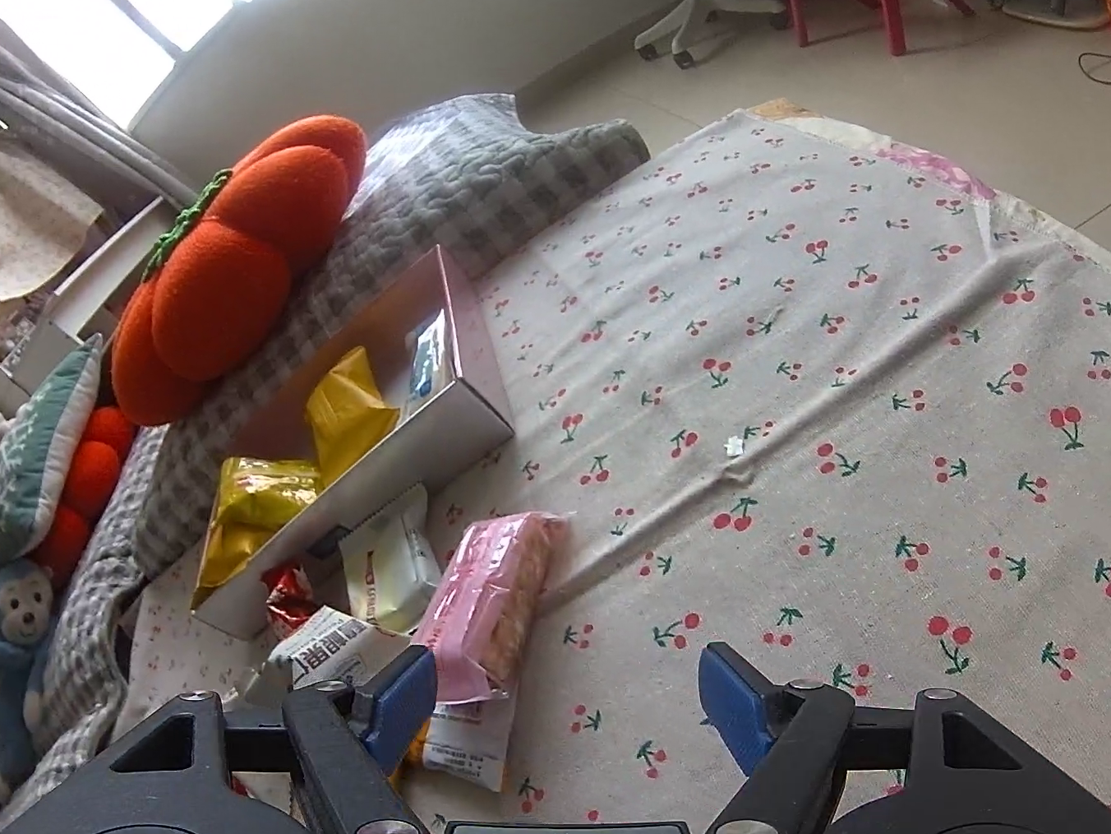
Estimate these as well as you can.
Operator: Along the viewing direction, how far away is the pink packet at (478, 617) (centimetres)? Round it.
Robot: 21
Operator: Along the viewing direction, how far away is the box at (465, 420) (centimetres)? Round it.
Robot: 30
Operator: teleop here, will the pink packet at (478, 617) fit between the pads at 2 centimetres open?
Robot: nope
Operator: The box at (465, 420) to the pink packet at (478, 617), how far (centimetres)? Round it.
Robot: 12
